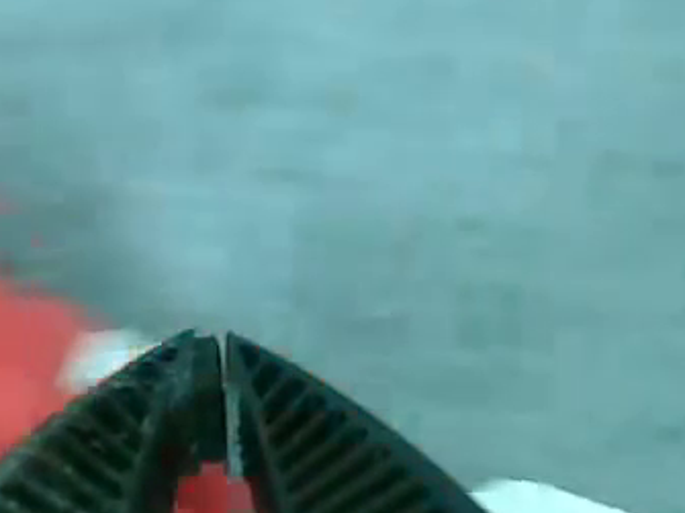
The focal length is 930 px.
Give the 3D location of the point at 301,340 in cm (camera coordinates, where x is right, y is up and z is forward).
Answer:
(-0.7, -1.4, 15.7)

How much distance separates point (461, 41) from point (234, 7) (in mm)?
38

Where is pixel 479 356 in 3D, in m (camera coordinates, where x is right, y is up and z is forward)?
(0.024, -0.017, 0.164)

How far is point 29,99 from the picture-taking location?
0.468 feet

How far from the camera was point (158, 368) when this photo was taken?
0.124 m

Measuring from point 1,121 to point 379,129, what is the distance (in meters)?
0.061

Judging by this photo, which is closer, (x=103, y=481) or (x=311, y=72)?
(x=103, y=481)

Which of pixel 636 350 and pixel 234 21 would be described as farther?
pixel 636 350

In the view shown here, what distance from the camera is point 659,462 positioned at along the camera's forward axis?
0.174m

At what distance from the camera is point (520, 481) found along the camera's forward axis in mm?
169

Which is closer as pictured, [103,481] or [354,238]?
[103,481]

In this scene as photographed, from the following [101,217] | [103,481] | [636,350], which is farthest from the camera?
[636,350]

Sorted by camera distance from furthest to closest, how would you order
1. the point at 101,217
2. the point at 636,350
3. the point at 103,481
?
the point at 636,350, the point at 101,217, the point at 103,481

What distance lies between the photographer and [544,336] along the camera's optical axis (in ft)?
0.546

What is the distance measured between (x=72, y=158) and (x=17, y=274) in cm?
2.1

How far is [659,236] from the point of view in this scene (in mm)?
169

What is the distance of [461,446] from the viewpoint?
165 mm

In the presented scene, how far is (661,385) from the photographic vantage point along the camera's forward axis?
172mm

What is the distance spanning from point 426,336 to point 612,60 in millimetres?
57

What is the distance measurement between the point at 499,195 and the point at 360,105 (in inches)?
1.14

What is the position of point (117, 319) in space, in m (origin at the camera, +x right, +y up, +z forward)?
(-0.037, -0.010, 0.150)

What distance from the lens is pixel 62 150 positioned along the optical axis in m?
0.145

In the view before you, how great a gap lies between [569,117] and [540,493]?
6.6cm
